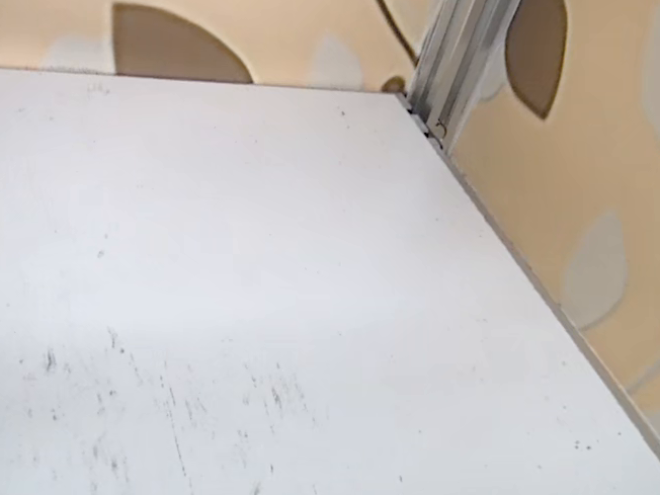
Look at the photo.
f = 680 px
The camera is separated from point [450, 350] by 323 millimetres.
distance from point [450, 350] to point [584, 409] is roughly 65 millimetres
Of point [5, 83] and point [584, 409], the camera is closer to point [584, 409].
From point [472, 418] to point [170, 0] it is 302 millimetres.
From the lens, point [170, 0] is about 441 millimetres away.
Judging by eye, point [26, 436] is 219 millimetres from the camera.
